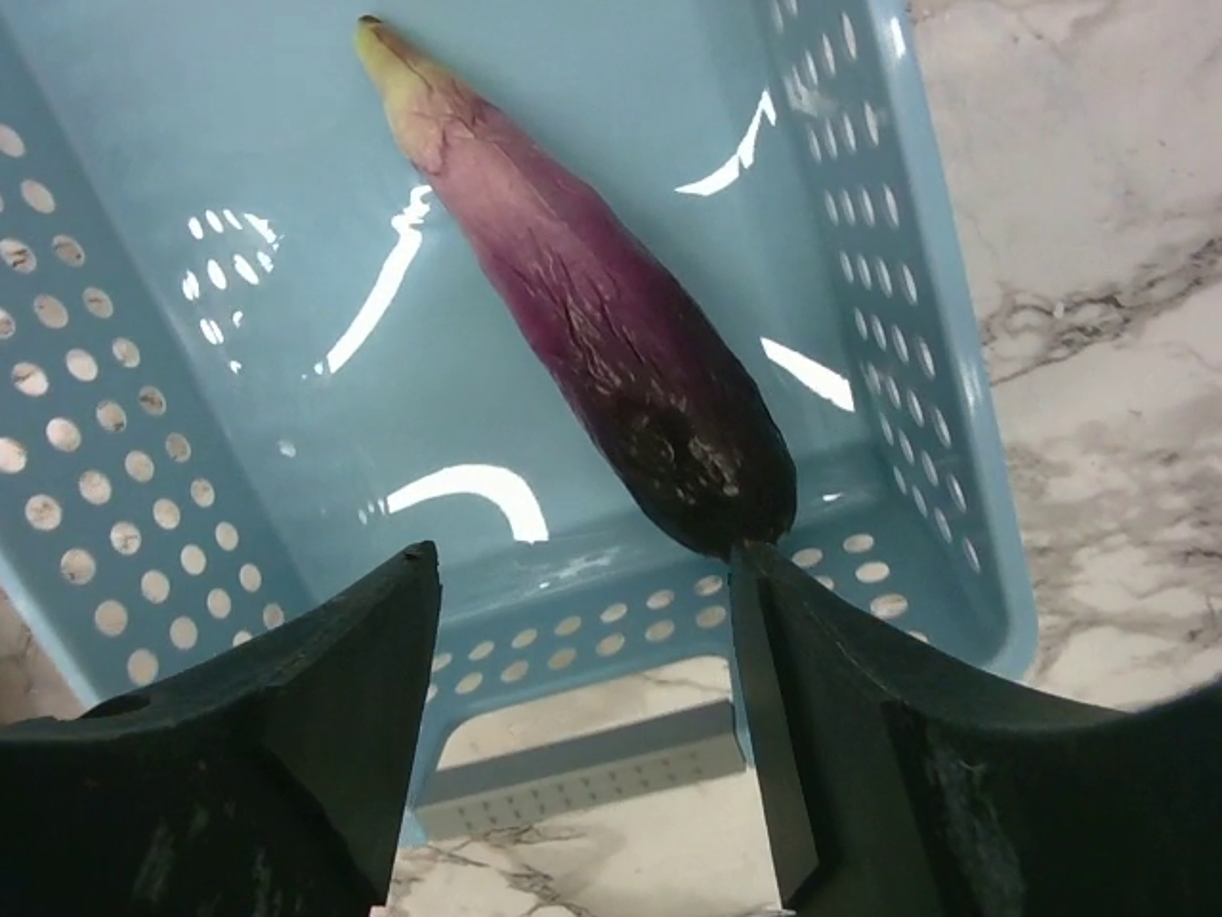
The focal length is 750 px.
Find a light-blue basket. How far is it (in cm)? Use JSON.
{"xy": [273, 383], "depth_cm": 23.1}
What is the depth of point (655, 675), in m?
0.259
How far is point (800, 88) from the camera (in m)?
0.175
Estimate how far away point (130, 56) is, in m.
0.203
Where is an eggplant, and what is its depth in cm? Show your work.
Location: (655, 386)
Endpoints: (514, 317), (631, 235)
Size in the image = √((631 − 514)² + (317 − 235)²) = 143 px
Actual size ≈ 3.5 cm
Distance = focal length × actual size / size in the image = 750 × 3.5 / 143 = 18.4 cm
